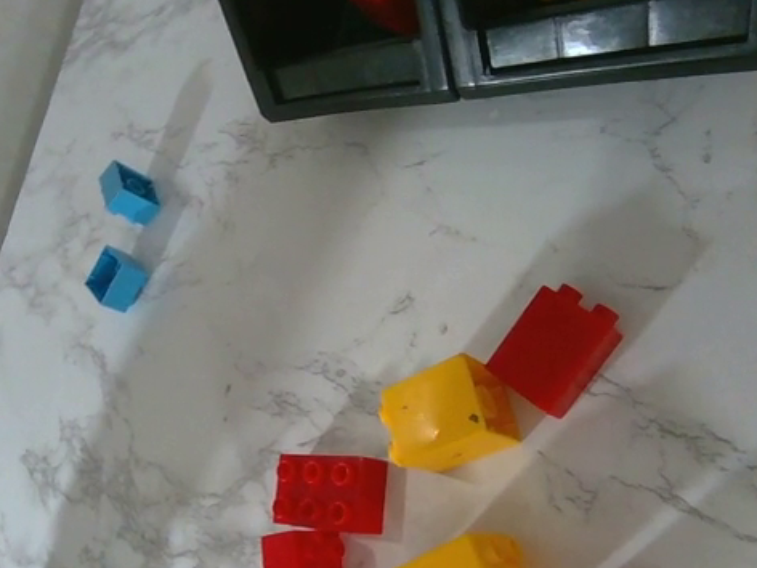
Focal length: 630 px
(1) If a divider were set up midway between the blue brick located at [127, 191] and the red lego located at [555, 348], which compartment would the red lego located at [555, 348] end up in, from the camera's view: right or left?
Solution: Right
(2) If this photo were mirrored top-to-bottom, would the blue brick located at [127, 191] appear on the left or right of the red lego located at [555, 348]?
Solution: Left
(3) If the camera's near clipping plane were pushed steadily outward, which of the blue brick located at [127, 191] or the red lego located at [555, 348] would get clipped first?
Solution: The red lego
